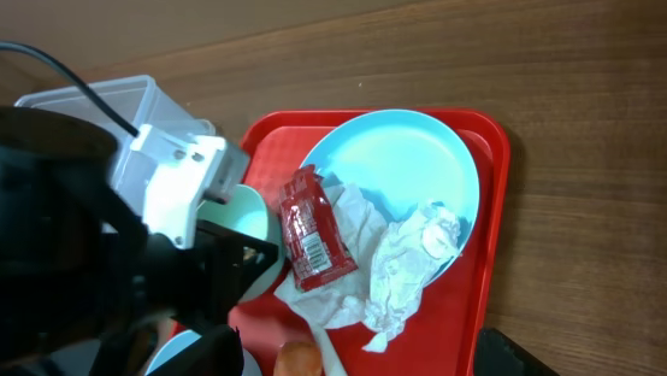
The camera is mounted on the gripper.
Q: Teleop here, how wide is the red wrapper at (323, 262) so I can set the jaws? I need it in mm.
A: 50mm
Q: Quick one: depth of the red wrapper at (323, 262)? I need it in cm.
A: 33.0cm
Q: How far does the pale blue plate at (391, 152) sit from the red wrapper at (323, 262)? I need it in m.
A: 0.128m
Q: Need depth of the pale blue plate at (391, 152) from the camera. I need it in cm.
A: 38.1cm
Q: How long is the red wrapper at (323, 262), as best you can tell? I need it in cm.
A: 10.0cm
